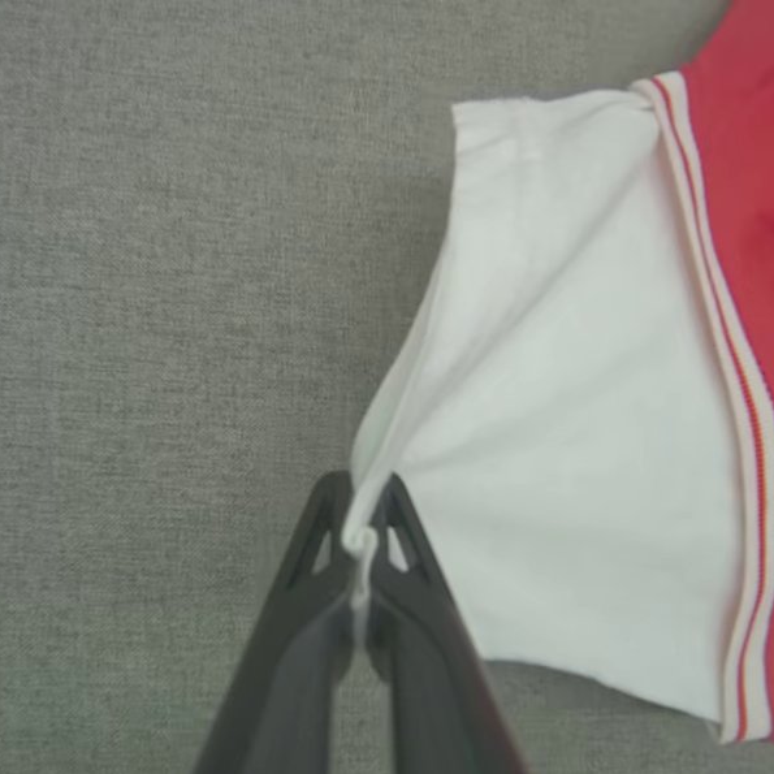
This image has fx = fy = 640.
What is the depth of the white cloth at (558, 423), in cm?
16.2
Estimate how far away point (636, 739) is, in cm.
16.9
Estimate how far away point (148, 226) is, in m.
0.164
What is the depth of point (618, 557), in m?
0.158
